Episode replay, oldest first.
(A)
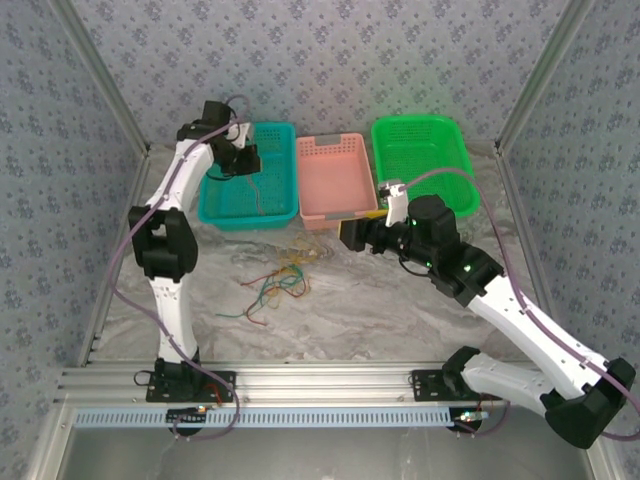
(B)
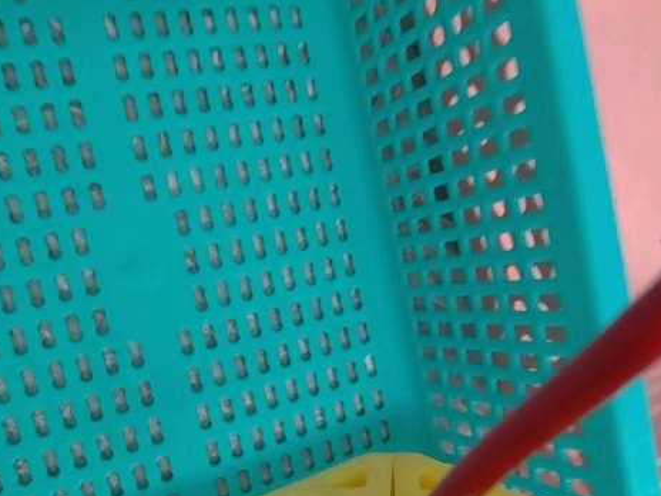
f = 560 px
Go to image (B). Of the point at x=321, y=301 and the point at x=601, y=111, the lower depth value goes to the point at x=321, y=301.
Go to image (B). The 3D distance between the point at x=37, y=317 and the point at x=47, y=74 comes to 9 cm.
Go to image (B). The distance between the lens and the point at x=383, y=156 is 23 cm.
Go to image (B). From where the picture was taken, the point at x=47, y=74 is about 21 cm away.
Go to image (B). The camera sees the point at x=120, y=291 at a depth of 22 cm.
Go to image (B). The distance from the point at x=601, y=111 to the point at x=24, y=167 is 26 cm.
